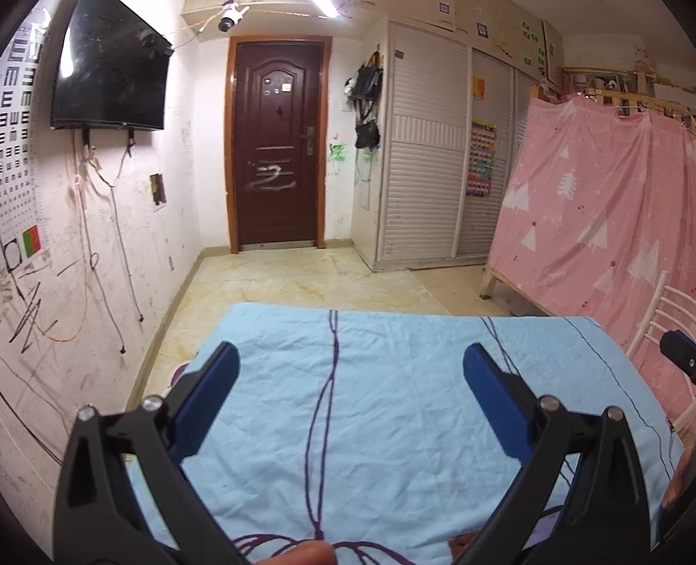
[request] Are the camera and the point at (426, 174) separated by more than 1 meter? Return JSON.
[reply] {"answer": true}
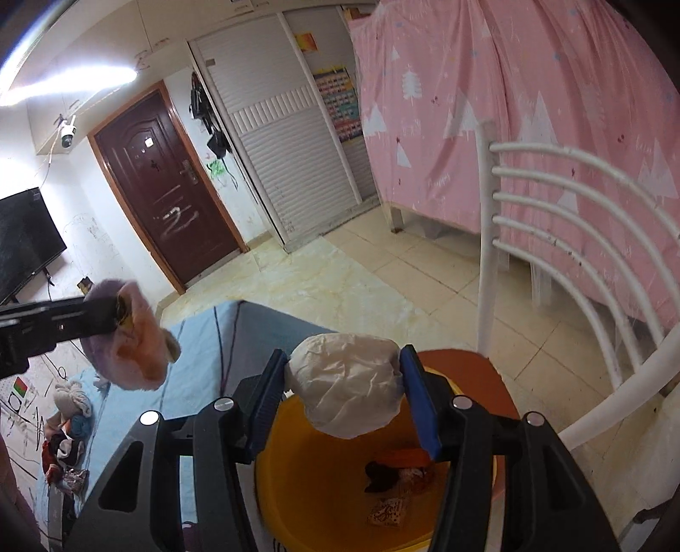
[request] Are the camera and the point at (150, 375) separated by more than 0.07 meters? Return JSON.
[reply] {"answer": true}
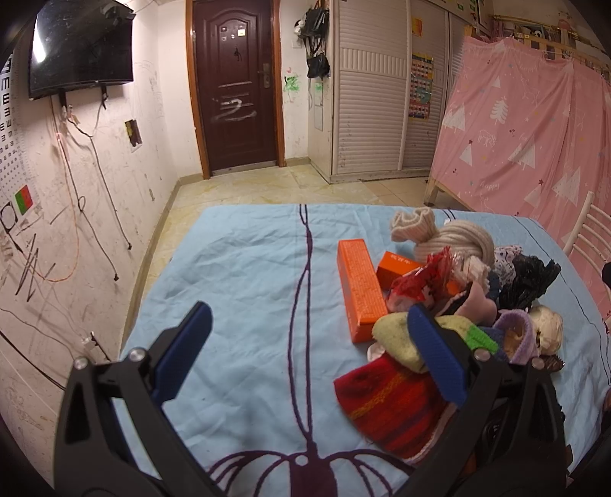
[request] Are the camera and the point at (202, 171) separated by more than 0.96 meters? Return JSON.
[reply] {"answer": true}
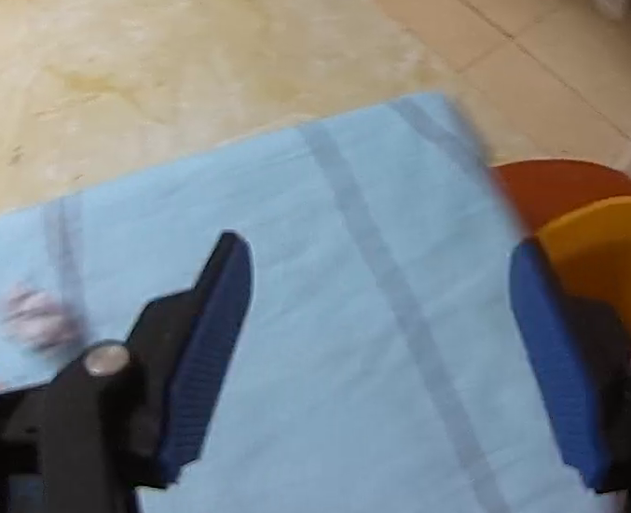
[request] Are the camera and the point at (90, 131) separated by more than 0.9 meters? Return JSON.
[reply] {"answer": true}
